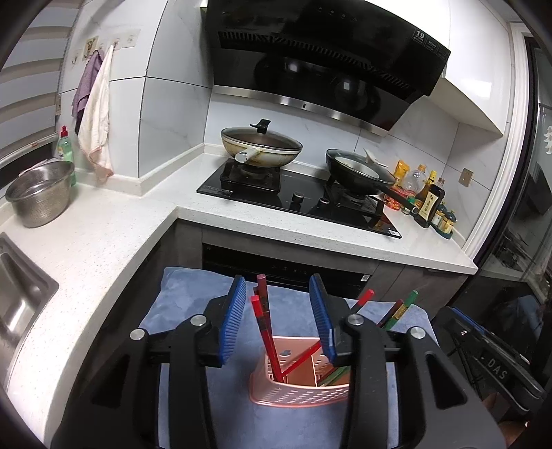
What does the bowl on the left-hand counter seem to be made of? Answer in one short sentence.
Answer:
It seems to be made of shiny metal, perhaps stainless steel.
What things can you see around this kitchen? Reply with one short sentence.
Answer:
I can see a stove with two lidded pans, a range hood, a bowl, hanging cloths, bottles, a sink and a basket of long-handled items.
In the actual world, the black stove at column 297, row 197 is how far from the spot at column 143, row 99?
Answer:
Approx. 57.0cm.
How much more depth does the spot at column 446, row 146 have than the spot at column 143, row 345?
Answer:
Approx. 88.1cm.
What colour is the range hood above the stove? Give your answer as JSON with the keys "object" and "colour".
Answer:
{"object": "range hood", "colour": "black"}
